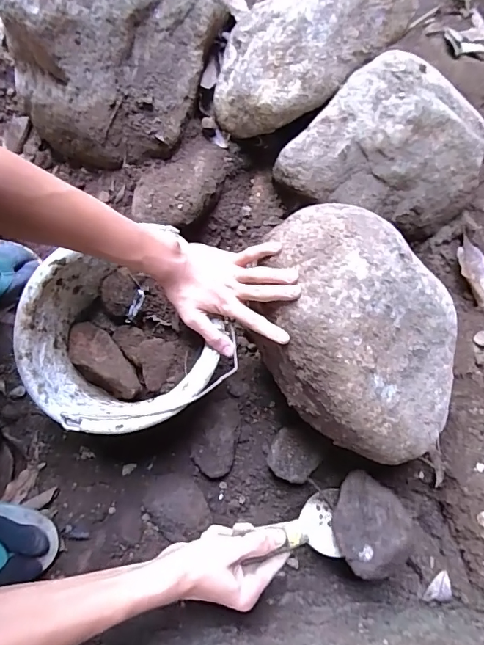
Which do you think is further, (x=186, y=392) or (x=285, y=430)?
(x=285, y=430)

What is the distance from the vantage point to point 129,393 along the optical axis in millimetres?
574

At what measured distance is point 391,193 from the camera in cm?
55.0

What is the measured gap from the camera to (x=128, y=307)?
58.7cm

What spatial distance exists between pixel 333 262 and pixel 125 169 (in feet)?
1.195

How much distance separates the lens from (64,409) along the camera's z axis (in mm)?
472

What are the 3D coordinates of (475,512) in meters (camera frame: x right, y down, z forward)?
(0.278, 0.225, 0.547)

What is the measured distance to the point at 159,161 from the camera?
0.610m

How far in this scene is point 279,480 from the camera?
2.038 feet

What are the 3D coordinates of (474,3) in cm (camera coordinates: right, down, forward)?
(39.7, -54.6, 71.1)

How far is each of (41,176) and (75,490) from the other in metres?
0.445

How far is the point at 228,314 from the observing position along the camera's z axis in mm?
494

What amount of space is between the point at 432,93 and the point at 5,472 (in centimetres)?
73.6

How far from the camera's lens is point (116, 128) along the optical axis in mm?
579

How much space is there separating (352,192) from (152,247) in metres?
0.280

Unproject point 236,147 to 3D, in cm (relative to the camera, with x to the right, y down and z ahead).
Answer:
(-0.9, -27.4, 64.9)

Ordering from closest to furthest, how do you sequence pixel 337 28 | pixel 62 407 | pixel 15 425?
pixel 62 407, pixel 337 28, pixel 15 425

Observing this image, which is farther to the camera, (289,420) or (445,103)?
(289,420)

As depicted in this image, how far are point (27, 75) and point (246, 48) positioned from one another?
0.319 m

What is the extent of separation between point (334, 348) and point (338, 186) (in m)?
0.245

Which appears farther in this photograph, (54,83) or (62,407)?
(54,83)

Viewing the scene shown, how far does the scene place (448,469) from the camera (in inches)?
22.49

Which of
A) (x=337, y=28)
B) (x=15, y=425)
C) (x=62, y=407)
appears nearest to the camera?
(x=62, y=407)
